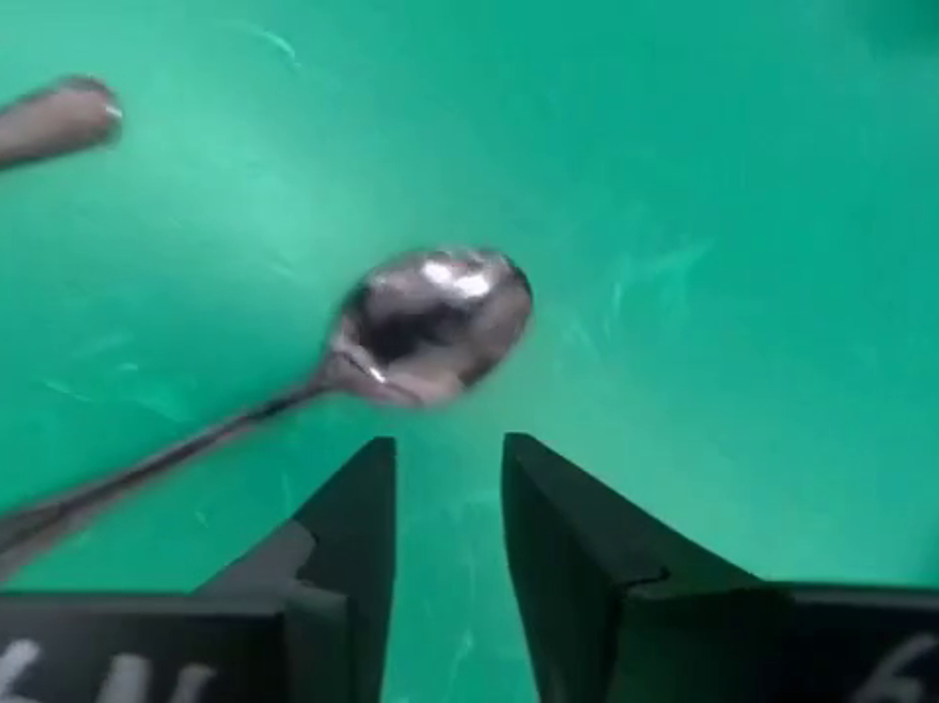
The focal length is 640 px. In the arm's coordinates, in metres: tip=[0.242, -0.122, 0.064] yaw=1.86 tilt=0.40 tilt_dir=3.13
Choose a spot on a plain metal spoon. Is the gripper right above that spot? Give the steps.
Plain metal spoon: pixel (425, 330)
Where the gripper would land: (388, 425)
Gap right in the picture ≈ 0.009 m
Gap up in the picture ≈ 0.027 m
Picture right, in the arm's axes = (cos(yaw), sin(yaw)) = (cos(1.86), sin(1.86)) = (-0.285, 0.958)
Picture up, in the arm's axes = (-sin(yaw), cos(yaw)) = (-0.958, -0.285)
Move = gap right * picture right + gap up * picture up = 0.009 * (-0.285, 0.958) + 0.027 * (-0.958, -0.285) = (-0.028, 0.001) m
Target = tip + move = (0.242, -0.122) + (-0.028, 0.001) = (0.214, -0.121) m
Length of the move = sqrt((-0.028)^2 + 0.001^2) = 0.028 m
Lined up (within 0.02 m)? 0.028 >= 0.02, so no
